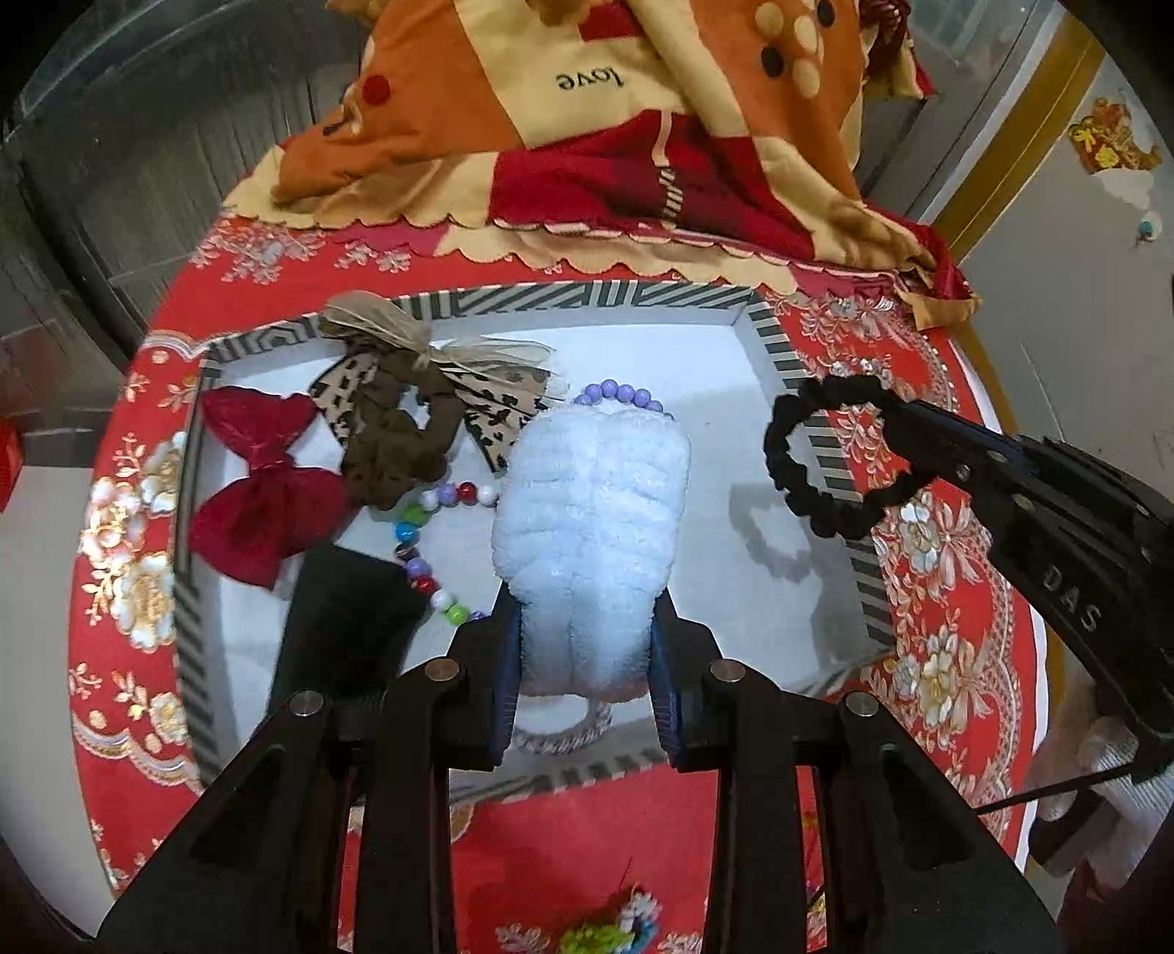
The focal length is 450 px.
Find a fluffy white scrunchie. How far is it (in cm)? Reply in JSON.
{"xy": [592, 514], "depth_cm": 10.5}
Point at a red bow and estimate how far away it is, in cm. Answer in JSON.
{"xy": [256, 485], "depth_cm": 16.6}
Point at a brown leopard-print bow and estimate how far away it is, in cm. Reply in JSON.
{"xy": [499, 399], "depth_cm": 20.9}
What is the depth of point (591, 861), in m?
0.152
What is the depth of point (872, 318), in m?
0.330
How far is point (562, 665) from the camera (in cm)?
9.9
